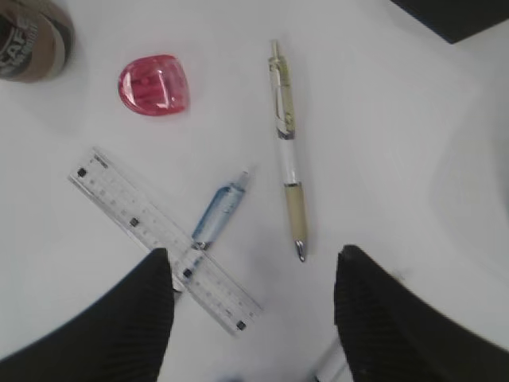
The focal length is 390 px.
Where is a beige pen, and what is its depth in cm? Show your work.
Location: (288, 152)
Edges: (275, 40), (301, 261)
Size in the image = sqrt((301 - 275)^2 + (261 - 40)^2) = 223 px
True size ≈ 15.2 cm
Depth = focal length * true size / size in the image = 390 * 15.2 / 223 = 26.6 cm
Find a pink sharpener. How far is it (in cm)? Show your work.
Location: (155, 85)
Edges: (119, 90), (186, 81)
Size in the image = sqrt((186 - 119)^2 + (90 - 81)^2) = 68 px
True size ≈ 4.4 cm
Depth = focal length * true size / size in the image = 390 * 4.4 / 68 = 25.2 cm
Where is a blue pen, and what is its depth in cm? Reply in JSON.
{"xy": [223, 214], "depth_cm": 26.9}
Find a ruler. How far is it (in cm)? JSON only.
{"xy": [162, 238], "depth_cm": 28.0}
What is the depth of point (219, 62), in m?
0.266
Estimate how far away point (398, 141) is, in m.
0.270
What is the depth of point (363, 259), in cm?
10.7
